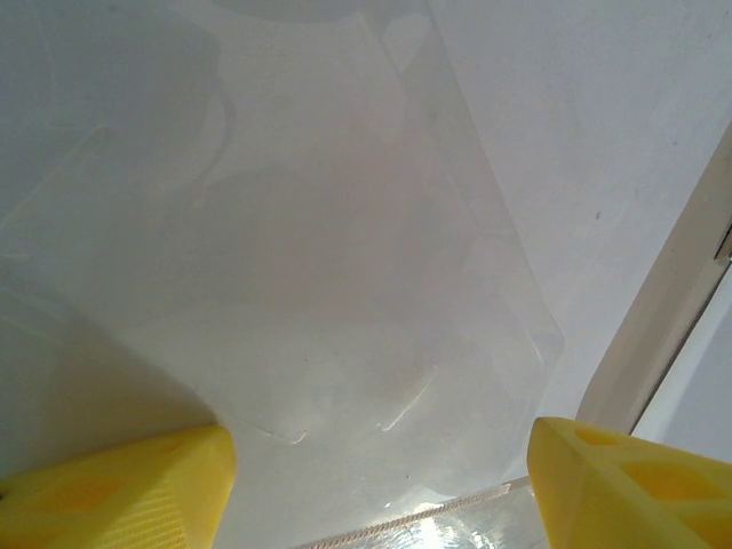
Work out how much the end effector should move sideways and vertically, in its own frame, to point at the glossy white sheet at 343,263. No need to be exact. 1 cm to the left, then 4 cm up.
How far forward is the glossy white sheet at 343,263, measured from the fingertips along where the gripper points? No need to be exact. About 1 cm.
